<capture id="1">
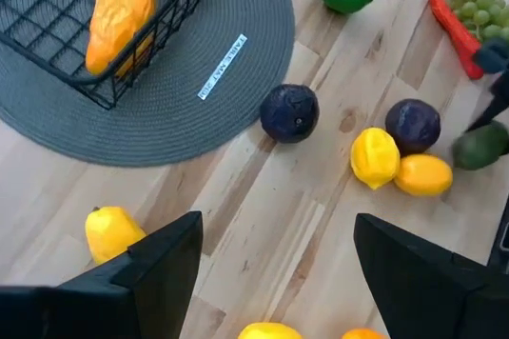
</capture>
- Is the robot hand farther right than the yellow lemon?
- Nope.
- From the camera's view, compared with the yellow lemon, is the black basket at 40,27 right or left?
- Left.
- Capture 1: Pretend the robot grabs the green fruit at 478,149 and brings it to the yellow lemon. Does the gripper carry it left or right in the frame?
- Left.
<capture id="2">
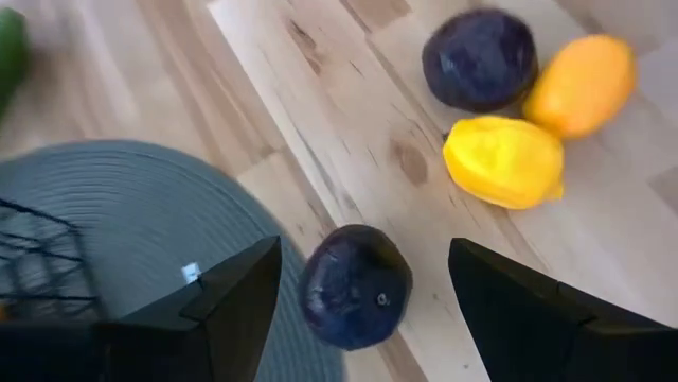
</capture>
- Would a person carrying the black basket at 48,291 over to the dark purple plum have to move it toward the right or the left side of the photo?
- Right.
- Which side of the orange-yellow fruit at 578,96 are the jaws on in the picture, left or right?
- Left.
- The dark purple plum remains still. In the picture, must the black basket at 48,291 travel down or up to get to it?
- Up.
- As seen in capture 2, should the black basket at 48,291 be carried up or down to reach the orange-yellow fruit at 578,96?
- Up.
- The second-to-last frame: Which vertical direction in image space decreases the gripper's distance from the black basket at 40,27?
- Up.
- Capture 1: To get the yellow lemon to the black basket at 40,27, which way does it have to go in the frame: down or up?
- Up.
